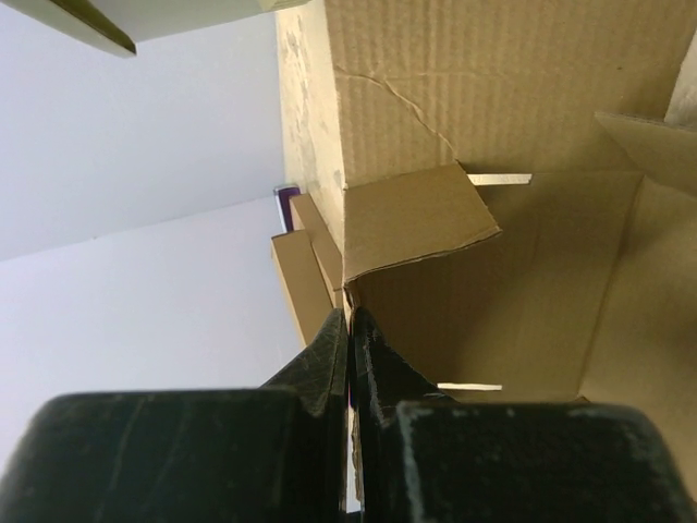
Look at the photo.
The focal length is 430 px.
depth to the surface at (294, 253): 592 mm.
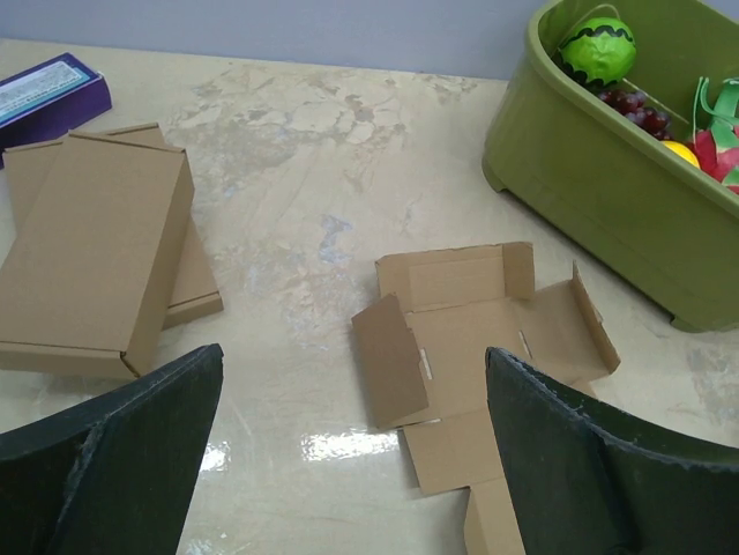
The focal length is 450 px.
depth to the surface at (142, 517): 96 mm.
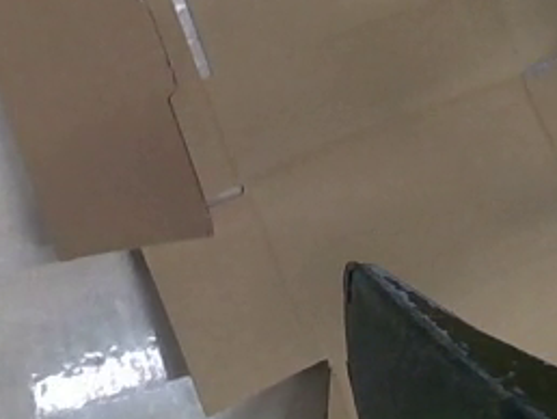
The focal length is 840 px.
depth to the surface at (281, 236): 270 mm.
